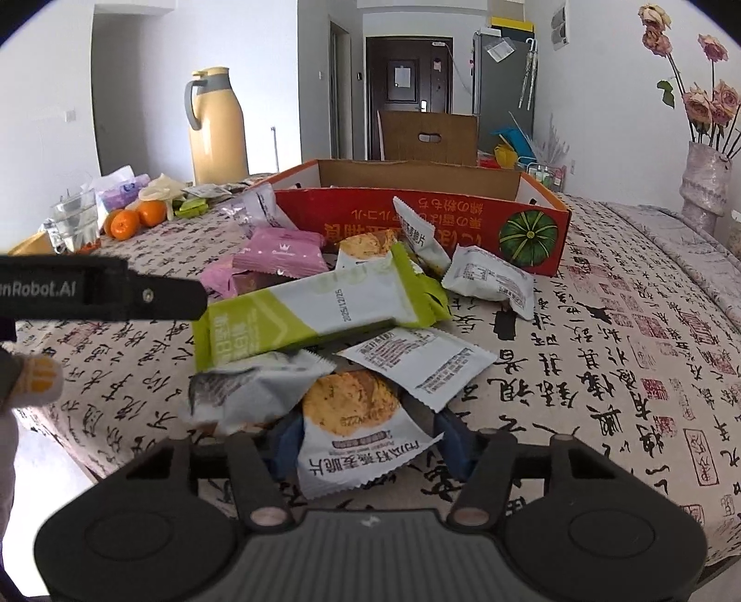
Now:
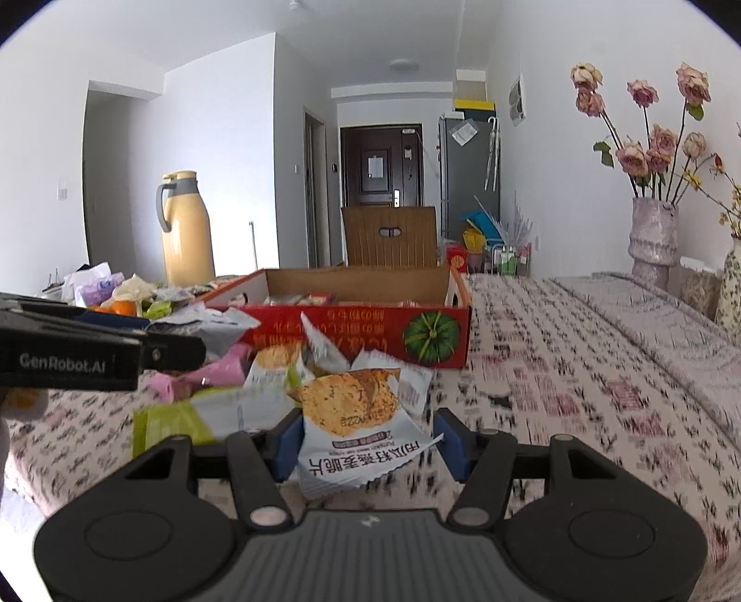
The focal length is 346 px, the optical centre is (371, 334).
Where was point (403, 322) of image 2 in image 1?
[501, 218]
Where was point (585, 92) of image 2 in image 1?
[653, 31]
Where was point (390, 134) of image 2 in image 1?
[419, 45]
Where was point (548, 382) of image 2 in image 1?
[633, 302]
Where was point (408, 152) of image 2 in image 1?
[437, 64]
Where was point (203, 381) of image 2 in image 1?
[278, 271]
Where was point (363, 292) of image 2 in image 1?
[427, 190]
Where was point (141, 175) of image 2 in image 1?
[155, 92]
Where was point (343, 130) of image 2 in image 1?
[369, 39]
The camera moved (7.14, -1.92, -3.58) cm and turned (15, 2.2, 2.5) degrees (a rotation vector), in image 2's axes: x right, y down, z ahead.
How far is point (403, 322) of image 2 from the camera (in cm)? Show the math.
In image 1: (501, 218)
Lens distortion: too large to triangulate
Estimated depth: about 34.1 cm
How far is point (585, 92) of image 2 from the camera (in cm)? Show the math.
In image 1: (653, 31)
Lens distortion: too large to triangulate
Estimated depth: about 49.4 cm
